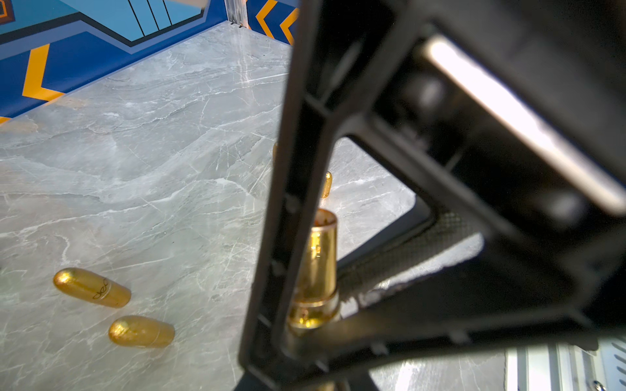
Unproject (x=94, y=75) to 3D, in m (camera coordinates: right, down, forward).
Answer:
(-0.413, -0.211, 0.427)

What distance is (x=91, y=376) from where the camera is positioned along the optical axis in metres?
0.187

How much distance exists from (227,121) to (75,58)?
12.24 inches

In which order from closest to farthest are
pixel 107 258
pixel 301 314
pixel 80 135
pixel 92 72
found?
pixel 301 314 → pixel 107 258 → pixel 80 135 → pixel 92 72

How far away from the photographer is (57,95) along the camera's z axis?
397 millimetres

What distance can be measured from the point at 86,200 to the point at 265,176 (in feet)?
0.728

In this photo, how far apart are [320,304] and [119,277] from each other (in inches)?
10.54

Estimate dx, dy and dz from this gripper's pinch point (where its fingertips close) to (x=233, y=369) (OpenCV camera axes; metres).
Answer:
(-0.065, 0.099, 0.102)

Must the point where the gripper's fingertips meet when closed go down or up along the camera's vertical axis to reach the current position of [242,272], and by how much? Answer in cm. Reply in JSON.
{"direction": "down", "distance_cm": 3.3}

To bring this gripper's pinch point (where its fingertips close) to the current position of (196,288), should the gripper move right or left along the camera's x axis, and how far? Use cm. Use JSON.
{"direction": "left", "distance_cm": 11.5}

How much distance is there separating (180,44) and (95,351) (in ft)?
1.799

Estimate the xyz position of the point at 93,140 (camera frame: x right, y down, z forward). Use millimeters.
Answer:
(-317, -71, 327)

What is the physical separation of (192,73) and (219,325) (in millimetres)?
433

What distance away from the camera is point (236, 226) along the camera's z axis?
0.886 feet

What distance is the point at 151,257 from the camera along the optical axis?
0.797 feet

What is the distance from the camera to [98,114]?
358 mm

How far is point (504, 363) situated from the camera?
0.217 m

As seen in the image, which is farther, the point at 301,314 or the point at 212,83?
the point at 212,83

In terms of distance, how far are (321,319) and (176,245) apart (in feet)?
0.809

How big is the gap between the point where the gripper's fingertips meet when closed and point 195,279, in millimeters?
187

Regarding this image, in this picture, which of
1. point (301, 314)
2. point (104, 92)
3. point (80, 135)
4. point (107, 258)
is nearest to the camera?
point (301, 314)

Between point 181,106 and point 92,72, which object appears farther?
point 92,72

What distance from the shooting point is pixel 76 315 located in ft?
0.689

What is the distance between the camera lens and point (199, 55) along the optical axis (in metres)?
0.476

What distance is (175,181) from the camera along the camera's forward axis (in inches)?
11.74

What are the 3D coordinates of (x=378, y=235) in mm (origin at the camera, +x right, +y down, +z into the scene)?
(28, 16, 86)
